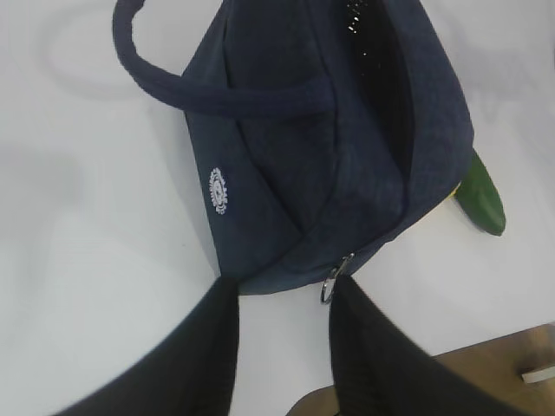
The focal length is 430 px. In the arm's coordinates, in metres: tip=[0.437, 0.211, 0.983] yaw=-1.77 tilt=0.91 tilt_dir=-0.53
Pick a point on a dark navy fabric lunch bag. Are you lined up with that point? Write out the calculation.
Dark navy fabric lunch bag: pixel (312, 147)
Spot straight below the gripper: (158, 372)
Error right in the image ≈ 0.038 m
Error up in the image ≈ 0.093 m
Image right, in the arm's axes = (cos(yaw), sin(yaw)) = (cos(-1.77), sin(-1.77)) = (-0.198, -0.980)
Image up, in the arm's axes = (-sin(yaw), cos(yaw)) = (0.980, -0.198)
Move = error right * image right + error up * image up = 0.038 * (-0.198, -0.980) + 0.093 * (0.980, -0.198) = (0.084, -0.056) m
Target = tip + move = (0.437, 0.211) + (0.084, -0.056) = (0.521, 0.155) m
Length of the move = sqrt(0.084^2 + (-0.056)^2) = 0.101 m
Lined up (within 0.02 m)? 0.101 >= 0.02, so no
